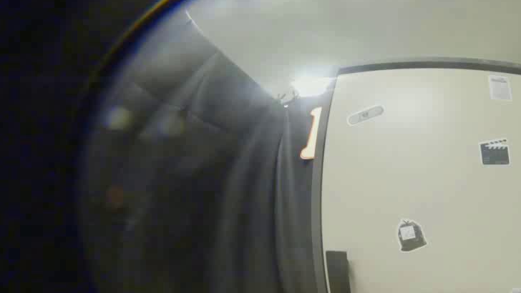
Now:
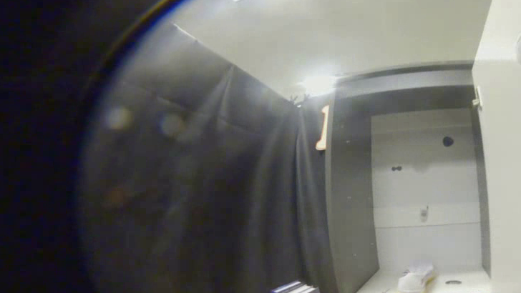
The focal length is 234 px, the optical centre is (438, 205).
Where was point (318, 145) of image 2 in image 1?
[303, 153]
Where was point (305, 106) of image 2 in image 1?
[293, 107]
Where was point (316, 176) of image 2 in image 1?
[299, 189]
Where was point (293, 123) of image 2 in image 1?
[277, 125]
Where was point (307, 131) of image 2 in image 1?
[292, 136]
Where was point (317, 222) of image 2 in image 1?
[296, 239]
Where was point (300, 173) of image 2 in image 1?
[281, 184]
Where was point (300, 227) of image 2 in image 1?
[278, 243]
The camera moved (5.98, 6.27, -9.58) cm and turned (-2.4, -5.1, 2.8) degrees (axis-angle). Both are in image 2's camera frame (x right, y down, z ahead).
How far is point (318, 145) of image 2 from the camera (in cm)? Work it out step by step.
In image 1: (303, 153)
Lens distortion: too large to triangulate
Estimated depth ≈ 101.1 cm
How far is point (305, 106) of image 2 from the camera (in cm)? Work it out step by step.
In image 1: (293, 107)
Lens distortion: too large to triangulate
Estimated depth ≈ 104.7 cm
